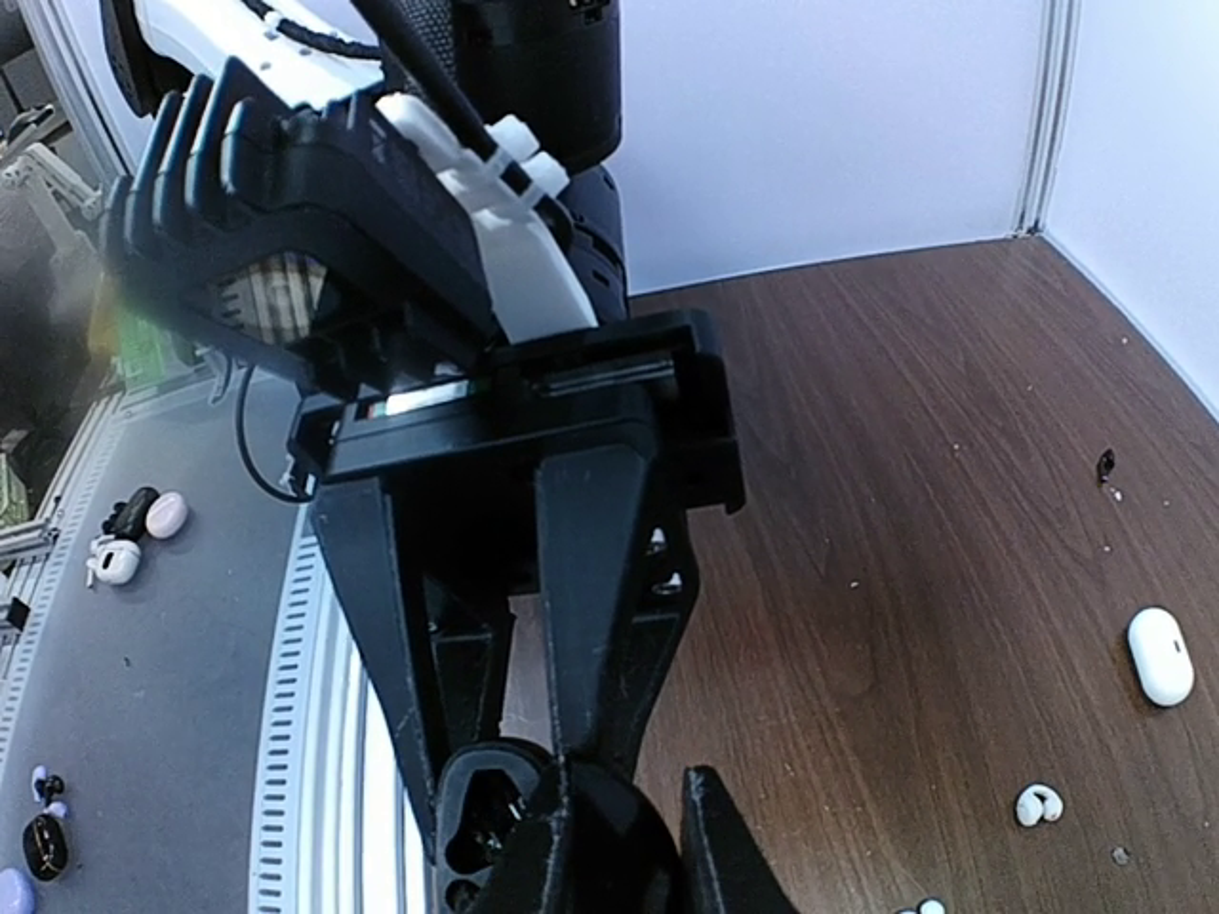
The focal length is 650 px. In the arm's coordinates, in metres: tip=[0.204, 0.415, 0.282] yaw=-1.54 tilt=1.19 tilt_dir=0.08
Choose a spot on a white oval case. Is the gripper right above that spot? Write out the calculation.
White oval case: pixel (1160, 654)
Spot straight below the gripper: (695, 906)
Gap right in the image ≈ 0.307 m
Gap up in the image ≈ 0.088 m
Image right, in the arm's axes = (cos(yaw), sin(yaw)) = (cos(-1.54), sin(-1.54)) = (0.031, -1.000)
Image up, in the arm's axes = (-sin(yaw), cos(yaw)) = (1.000, 0.031)
Move = gap right · image right + gap up · image up = 0.307 · (0.031, -1.000) + 0.088 · (1.000, 0.031) = (0.098, -0.304) m
New position = tip + move = (0.204, 0.415) + (0.098, -0.304) = (0.302, 0.111) m
Distance to move = √(0.098² + (-0.304)²) = 0.319 m
Lined up (within 0.02 m)? 0.319 ≥ 0.02, so no
